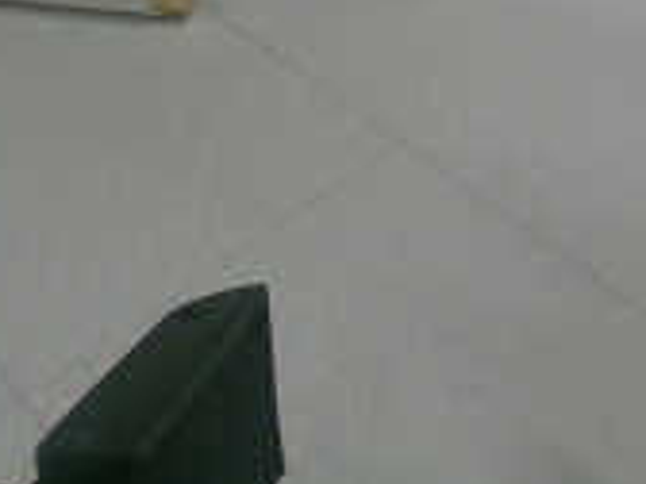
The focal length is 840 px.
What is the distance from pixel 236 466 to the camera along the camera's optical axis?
0.285 ft

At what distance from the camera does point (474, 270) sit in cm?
16.5

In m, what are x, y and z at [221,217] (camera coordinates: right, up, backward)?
(-0.020, 0.005, -0.184)

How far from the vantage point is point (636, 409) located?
141mm

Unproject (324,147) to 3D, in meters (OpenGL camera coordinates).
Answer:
(0.001, 0.021, -0.193)

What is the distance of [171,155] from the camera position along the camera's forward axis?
0.198 m

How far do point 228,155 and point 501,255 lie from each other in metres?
0.067

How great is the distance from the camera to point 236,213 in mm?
184

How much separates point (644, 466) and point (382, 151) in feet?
0.299

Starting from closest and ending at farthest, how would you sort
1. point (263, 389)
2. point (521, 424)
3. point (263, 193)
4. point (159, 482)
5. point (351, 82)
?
point (159, 482) < point (263, 389) < point (521, 424) < point (263, 193) < point (351, 82)

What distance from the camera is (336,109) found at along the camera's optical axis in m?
0.201

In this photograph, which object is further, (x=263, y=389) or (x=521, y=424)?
(x=521, y=424)

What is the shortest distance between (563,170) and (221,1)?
4.21 inches

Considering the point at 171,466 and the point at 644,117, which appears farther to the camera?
the point at 644,117

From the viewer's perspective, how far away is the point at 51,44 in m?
0.229

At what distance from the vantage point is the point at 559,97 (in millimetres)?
195

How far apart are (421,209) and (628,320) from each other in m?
0.050

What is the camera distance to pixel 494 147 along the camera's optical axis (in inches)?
7.36

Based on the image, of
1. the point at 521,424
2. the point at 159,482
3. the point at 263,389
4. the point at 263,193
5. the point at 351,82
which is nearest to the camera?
the point at 159,482

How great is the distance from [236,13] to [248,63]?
0.072ft

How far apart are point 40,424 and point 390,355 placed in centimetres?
6.2

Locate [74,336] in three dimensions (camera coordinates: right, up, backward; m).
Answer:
(-0.045, -0.018, -0.168)

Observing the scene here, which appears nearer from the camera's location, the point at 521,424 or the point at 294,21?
the point at 521,424
